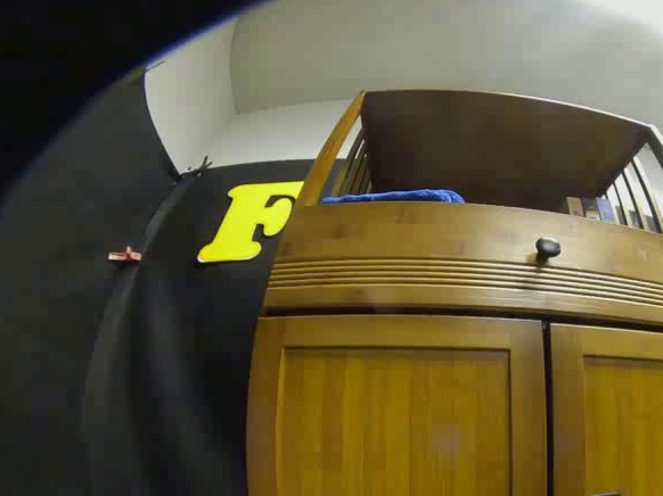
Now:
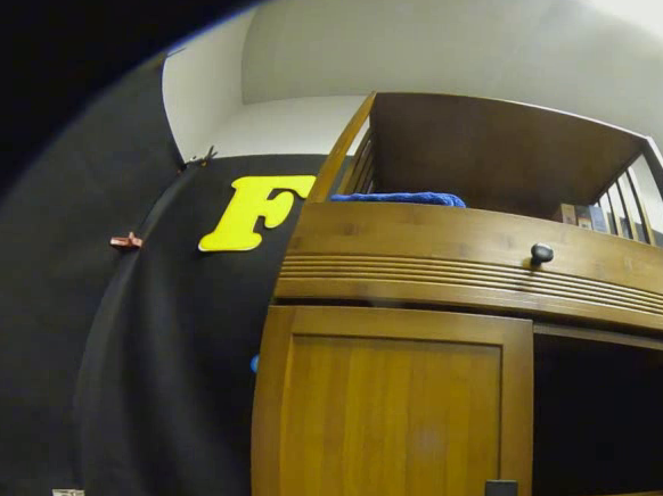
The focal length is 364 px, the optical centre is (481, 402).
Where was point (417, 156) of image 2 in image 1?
[414, 155]
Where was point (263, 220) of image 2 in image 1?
[262, 228]
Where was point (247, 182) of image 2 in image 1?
[244, 190]
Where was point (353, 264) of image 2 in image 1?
[346, 268]
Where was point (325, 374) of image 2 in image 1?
[319, 388]
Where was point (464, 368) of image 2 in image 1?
[468, 375]
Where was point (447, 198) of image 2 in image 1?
[443, 194]
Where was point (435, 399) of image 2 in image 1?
[439, 410]
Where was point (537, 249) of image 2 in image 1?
[542, 243]
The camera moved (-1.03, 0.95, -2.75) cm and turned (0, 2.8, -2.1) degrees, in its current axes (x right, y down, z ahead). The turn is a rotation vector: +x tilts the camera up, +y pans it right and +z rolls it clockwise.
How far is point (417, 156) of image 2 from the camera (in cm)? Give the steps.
Same point in image 1: (414, 155)
Lens distortion: too large to triangulate
Depth by eye ≈ 67.3 cm
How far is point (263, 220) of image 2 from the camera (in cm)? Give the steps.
Same point in image 1: (262, 228)
Lens distortion: too large to triangulate
Depth by eye ≈ 73.1 cm
